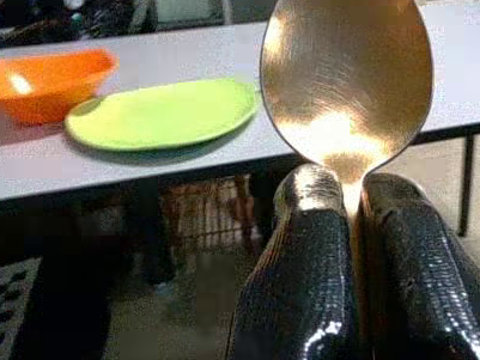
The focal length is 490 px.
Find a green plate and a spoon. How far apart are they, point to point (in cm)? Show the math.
Green plate: pixel (193, 111), depth: about 56.8 cm
Spoon: pixel (347, 69), depth: about 12.2 cm
Gap in the image plane: about 14.9 cm
Depth gap = 56.8 - 12.2 = 44.6 cm
Straight-line distance = sqrt(gap in the image plane^2 + depth gap^2) = sqrt(14.9^2 + 44.6^2) = 47.0 cm
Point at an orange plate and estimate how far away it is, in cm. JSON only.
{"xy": [30, 80], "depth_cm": 62.5}
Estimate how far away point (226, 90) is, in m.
0.62
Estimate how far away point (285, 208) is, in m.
0.08
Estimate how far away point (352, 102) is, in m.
0.12
